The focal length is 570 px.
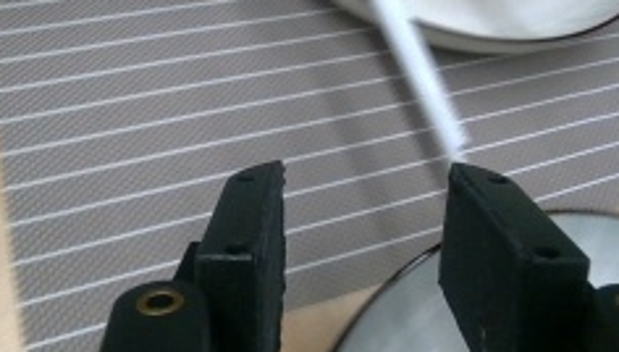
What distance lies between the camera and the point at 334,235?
188 millimetres

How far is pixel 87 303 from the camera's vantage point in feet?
0.54

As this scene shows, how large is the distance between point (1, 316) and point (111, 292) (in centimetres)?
3.0

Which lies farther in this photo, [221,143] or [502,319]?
[221,143]

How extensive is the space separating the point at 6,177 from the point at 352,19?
0.468 feet

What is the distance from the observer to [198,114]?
0.661 feet

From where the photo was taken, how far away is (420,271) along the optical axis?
144 millimetres

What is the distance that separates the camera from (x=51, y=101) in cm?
19.5

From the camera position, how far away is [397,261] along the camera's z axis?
18.7cm

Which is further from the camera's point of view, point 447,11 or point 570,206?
point 447,11

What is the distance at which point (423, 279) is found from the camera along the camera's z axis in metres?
0.15

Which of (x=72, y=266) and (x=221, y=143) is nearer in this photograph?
(x=72, y=266)

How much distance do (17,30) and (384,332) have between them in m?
0.17

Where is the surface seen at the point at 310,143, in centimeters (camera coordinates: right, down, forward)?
(0.0, -1.2, 20.4)

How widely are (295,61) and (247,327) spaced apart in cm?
16.0

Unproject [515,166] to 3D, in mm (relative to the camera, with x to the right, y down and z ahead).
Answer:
(77, -3, 213)

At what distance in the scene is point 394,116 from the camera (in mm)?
215
